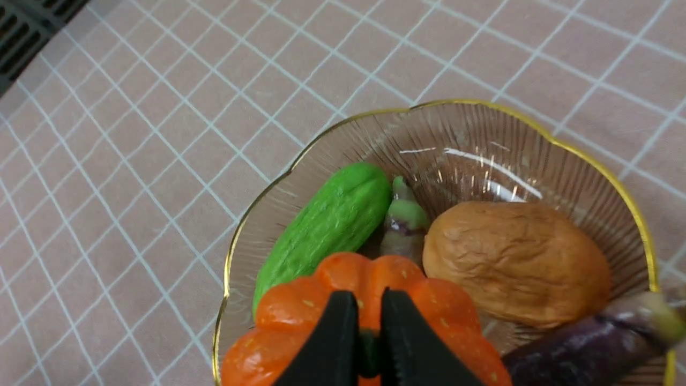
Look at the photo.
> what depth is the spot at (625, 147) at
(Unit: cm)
30.1 cm
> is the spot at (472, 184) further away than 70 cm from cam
no
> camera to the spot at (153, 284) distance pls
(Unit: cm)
36.3 cm
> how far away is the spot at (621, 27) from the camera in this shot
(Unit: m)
0.347 m
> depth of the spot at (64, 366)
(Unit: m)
0.364 m
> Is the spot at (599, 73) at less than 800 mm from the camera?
yes
